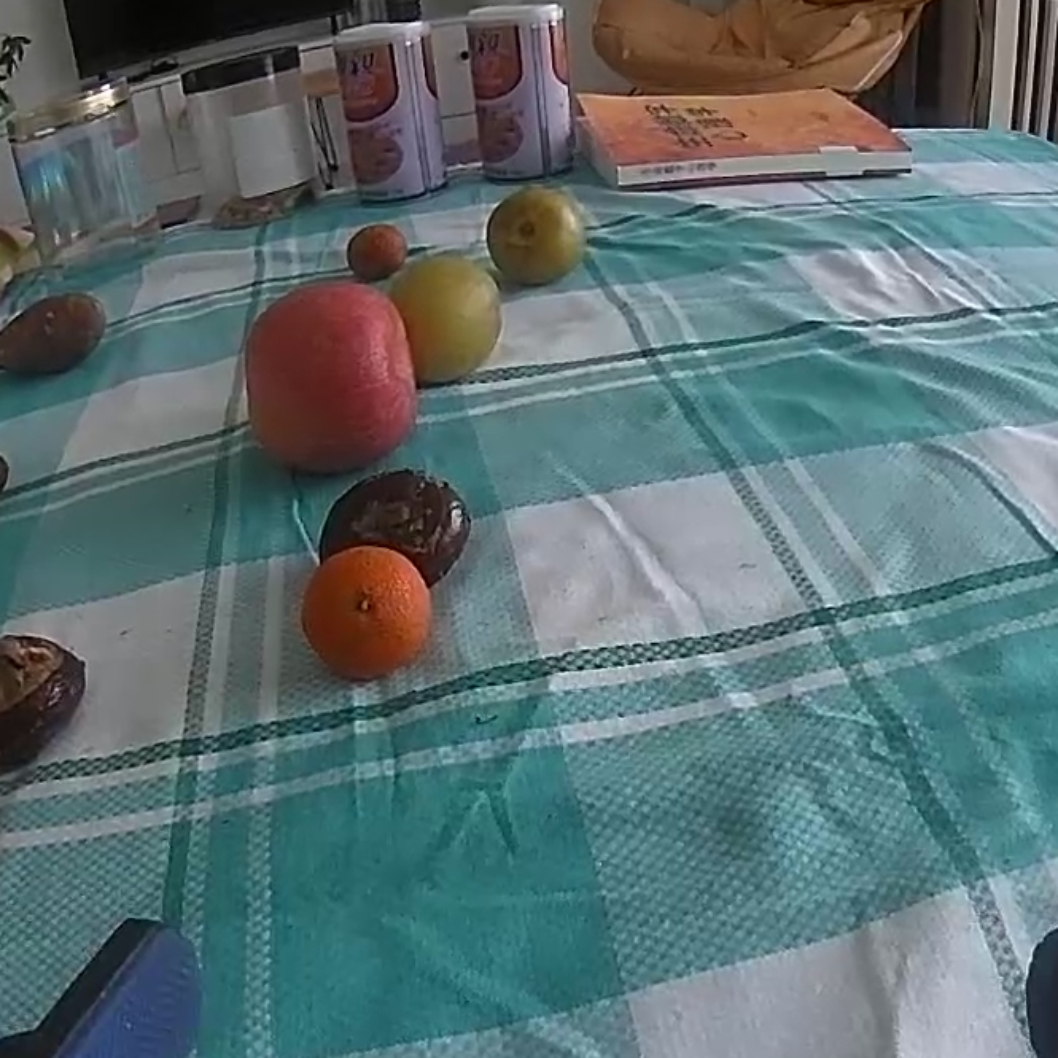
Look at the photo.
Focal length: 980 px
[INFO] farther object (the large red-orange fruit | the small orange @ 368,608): large red-orange fruit
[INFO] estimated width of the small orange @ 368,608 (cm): 4
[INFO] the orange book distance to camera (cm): 58
